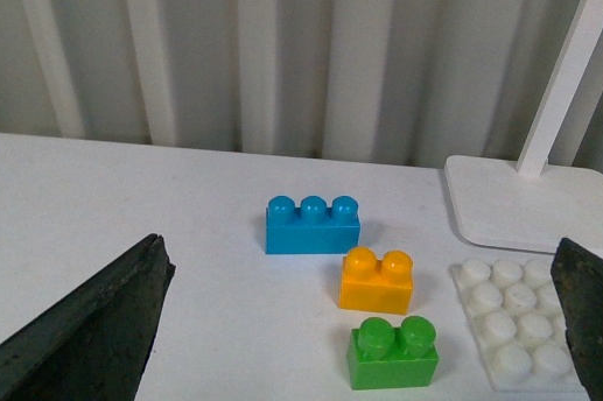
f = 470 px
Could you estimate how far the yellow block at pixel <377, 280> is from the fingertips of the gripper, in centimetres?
33.5 cm
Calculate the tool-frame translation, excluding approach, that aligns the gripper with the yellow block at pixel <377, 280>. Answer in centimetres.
5.0 cm right; 23.4 cm down
